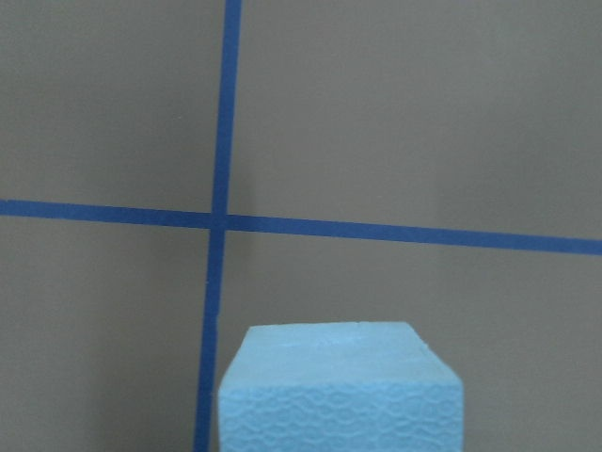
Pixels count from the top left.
The scene depth at the surface at (53,166) is 28.3 centimetres.
The distance from the camera to the surface at (154,158) is 28.6 centimetres.
Taking depth into account, the surface at (53,166) and the surface at (318,189) are 16.5 centimetres apart.
